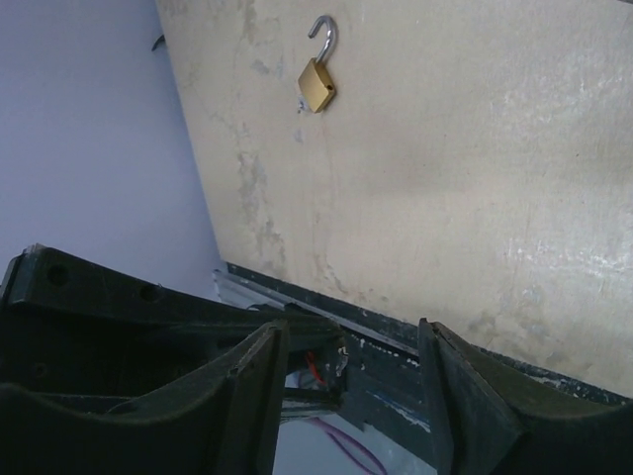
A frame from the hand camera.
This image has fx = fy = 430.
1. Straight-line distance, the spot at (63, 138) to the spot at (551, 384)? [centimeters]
The 3D distance between the spot at (63, 138) and the spot at (551, 384) comes to 70.3 cm.
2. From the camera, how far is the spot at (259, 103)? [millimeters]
The camera sees the spot at (259, 103) at a depth of 500 mm.
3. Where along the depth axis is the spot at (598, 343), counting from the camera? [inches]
In camera coordinates, the spot at (598, 343) has a depth of 9.3 in.
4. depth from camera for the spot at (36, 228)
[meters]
Measured from the camera, the spot at (36, 228) is 0.660 m away.
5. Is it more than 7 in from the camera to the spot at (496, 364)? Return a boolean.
false
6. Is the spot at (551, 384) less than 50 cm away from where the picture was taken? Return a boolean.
true
